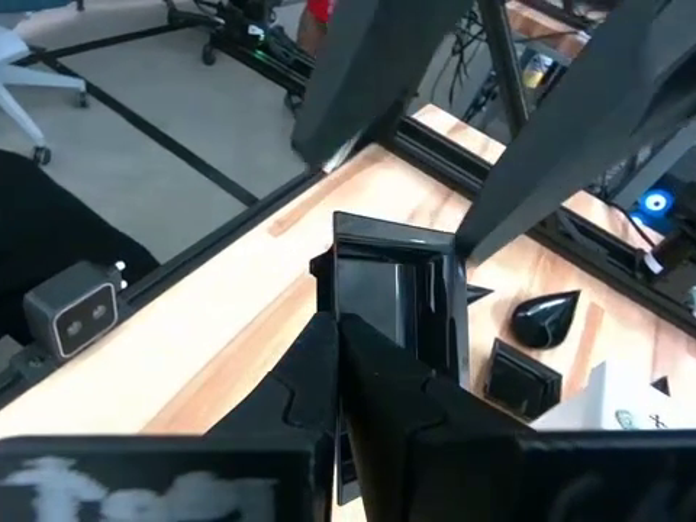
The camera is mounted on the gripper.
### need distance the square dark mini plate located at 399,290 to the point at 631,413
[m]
0.139 meters

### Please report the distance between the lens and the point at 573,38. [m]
1.300 meters

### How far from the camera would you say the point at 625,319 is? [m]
0.515 meters

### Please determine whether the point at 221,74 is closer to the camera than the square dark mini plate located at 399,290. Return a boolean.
false

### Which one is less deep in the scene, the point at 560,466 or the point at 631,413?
the point at 560,466

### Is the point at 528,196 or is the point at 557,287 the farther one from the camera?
the point at 557,287

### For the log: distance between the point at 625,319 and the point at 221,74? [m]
2.164 meters

